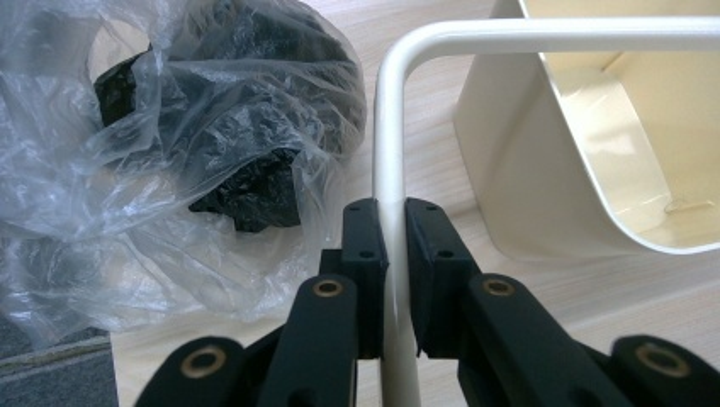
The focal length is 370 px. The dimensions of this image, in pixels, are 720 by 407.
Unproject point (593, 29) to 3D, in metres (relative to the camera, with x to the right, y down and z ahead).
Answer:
(0.083, -0.062, 0.130)

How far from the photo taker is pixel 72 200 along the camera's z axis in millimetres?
122

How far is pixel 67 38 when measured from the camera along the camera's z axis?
0.398 feet

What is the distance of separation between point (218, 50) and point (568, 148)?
0.151 m

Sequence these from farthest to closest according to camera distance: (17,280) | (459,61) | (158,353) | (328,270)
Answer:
1. (459,61)
2. (158,353)
3. (17,280)
4. (328,270)

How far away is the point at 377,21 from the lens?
32.5 cm

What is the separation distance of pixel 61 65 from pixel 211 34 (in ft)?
0.170

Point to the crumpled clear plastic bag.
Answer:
(170, 144)

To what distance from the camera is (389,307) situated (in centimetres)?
9.2

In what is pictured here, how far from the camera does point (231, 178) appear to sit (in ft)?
0.594

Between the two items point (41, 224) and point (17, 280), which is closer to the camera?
point (41, 224)

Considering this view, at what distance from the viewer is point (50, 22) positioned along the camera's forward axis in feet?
0.393

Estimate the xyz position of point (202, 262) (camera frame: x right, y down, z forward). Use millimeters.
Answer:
(-71, 26, 167)

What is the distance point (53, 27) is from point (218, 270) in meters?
0.107

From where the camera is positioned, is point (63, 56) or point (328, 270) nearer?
point (328, 270)

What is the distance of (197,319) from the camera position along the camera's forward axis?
27.2cm

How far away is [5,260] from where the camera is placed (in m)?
0.177

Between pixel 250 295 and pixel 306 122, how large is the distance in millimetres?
90
